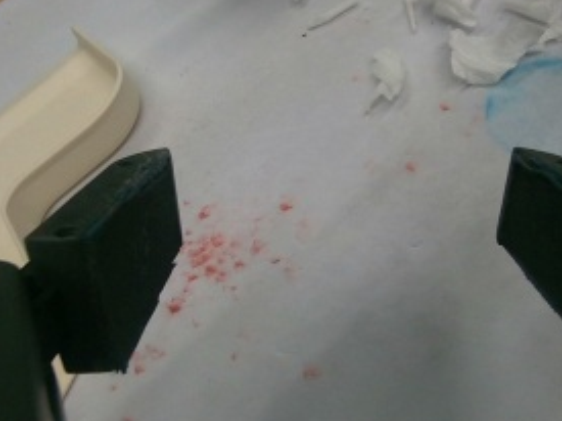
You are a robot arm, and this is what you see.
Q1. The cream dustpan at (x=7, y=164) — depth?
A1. 22.8 cm.

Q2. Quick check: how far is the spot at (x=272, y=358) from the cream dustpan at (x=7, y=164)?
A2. 17.7 cm.

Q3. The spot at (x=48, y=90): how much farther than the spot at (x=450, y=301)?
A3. 13.1 cm.

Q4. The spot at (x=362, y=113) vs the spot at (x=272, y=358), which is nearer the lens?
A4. The spot at (x=272, y=358).

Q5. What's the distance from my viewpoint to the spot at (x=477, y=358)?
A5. 11.2 cm.

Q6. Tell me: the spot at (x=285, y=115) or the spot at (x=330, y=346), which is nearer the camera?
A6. The spot at (x=330, y=346).

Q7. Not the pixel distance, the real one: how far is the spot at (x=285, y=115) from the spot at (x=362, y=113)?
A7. 3.3 cm.

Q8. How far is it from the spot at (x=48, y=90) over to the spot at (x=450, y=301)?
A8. 23.7 cm.

